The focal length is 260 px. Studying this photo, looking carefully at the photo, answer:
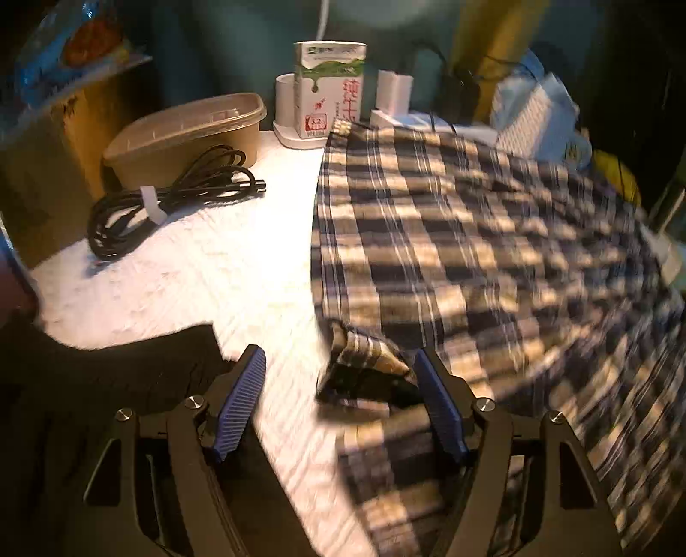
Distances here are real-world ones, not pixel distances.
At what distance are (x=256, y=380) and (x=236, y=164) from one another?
7.15 inches

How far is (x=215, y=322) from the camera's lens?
0.130 m

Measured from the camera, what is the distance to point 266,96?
9.63 inches

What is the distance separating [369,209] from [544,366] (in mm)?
158

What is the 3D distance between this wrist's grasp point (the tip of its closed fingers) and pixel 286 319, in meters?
0.032

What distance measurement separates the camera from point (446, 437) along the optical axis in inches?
2.82

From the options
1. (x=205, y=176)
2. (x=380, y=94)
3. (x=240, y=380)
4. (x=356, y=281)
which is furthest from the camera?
(x=380, y=94)

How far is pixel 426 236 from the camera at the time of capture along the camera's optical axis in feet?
0.563

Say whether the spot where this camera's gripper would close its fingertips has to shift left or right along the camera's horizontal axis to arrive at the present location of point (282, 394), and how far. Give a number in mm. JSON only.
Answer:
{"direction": "left", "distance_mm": 26}

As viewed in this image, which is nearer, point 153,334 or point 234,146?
point 153,334

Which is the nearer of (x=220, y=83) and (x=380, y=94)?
(x=220, y=83)

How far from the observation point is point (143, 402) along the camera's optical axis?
0.087 m

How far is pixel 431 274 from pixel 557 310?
0.100m

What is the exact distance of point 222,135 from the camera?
6.98 inches

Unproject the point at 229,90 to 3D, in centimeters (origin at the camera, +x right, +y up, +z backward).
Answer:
(-13.0, 22.6, -22.7)

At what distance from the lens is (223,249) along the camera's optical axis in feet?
0.528

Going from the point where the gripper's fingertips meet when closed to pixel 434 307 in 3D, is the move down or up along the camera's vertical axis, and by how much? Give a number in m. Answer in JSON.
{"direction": "up", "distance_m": 0.021}

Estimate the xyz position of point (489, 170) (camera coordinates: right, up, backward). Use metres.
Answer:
(0.158, 0.120, -0.229)

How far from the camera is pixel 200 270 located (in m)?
0.150

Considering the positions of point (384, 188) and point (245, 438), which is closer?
point (245, 438)

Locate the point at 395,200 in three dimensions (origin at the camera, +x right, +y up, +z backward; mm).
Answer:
(43, 64, -194)

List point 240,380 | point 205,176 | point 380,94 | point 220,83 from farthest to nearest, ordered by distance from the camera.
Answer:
point 380,94 > point 220,83 > point 205,176 > point 240,380

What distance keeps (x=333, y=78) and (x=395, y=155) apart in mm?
100

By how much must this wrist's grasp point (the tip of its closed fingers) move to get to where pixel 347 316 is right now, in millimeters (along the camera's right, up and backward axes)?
(4, 18, -5)

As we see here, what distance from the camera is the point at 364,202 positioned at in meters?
0.191

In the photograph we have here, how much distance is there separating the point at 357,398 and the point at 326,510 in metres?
0.055

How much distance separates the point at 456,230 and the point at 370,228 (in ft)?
0.213
